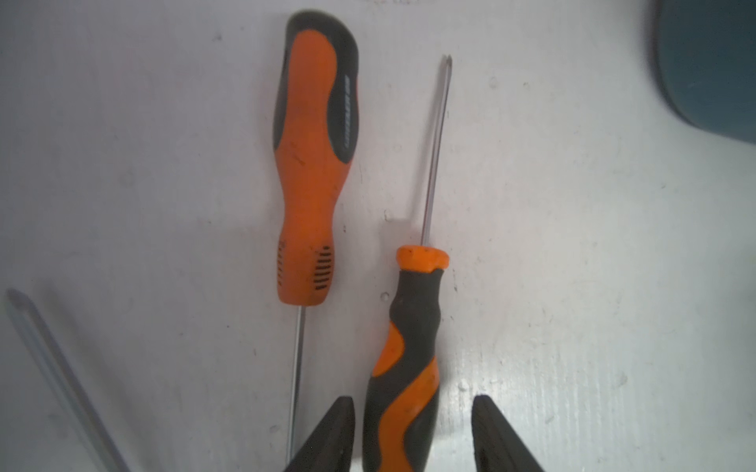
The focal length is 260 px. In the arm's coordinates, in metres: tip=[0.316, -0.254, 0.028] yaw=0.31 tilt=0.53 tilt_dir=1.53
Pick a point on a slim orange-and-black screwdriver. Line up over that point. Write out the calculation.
Slim orange-and-black screwdriver: at (408, 359)
Going straight down, the gripper lands at: (395, 397)
Offset right in the picture ≈ 0.004 m
Offset up in the picture ≈ 0.013 m
Picture right, in the arm's axes = (cos(yaw), sin(yaw)) = (cos(0.31), sin(0.31)) = (0.952, 0.305)
Picture up, in the arm's axes = (-sin(yaw), cos(yaw)) = (-0.305, 0.952)
Move = offset right × picture right + offset up × picture up = 0.004 × (0.952, 0.305) + 0.013 × (-0.305, 0.952) = (0.000, 0.014) m
New position = tip + move = (0.316, -0.254) + (0.000, 0.014) = (0.316, -0.240) m
Distance to move = √(0.000² + 0.014²) = 0.014 m
Lined up before the move (within 0.02 m)? 0.014 < 0.02, so yes
